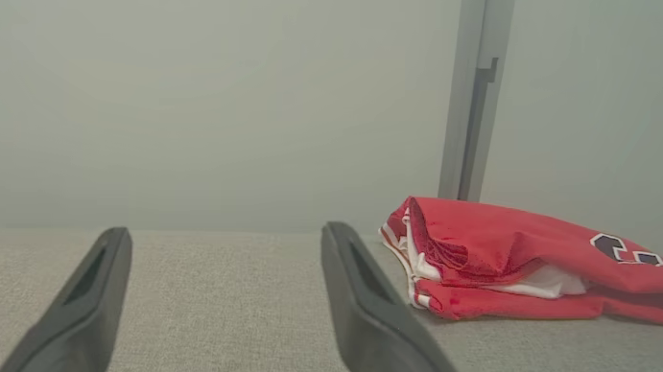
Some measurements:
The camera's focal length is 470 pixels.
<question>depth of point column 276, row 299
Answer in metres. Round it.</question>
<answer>0.36 m</answer>
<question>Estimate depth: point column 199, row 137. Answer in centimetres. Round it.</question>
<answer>75 cm</answer>
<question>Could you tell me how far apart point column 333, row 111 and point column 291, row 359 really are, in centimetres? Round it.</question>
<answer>50 cm</answer>
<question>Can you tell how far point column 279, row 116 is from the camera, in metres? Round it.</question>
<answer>0.75 m</answer>
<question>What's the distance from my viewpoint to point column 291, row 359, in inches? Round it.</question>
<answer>12 in</answer>
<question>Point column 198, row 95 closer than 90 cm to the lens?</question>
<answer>yes</answer>
